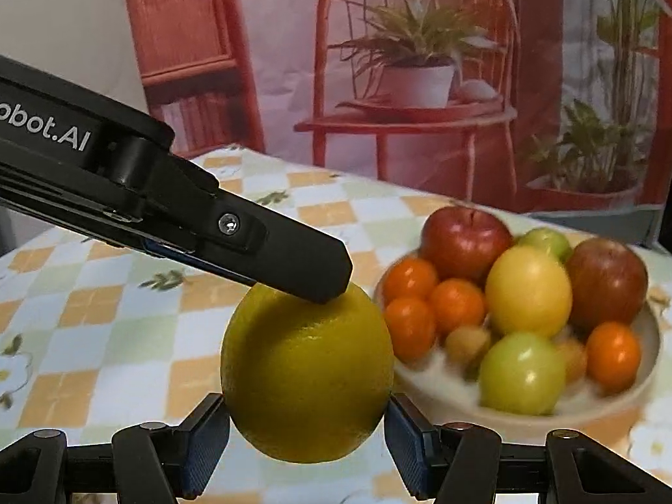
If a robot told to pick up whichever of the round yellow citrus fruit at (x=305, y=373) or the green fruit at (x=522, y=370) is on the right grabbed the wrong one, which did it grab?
the round yellow citrus fruit
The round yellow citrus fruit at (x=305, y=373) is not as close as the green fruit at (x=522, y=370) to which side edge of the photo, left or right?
right
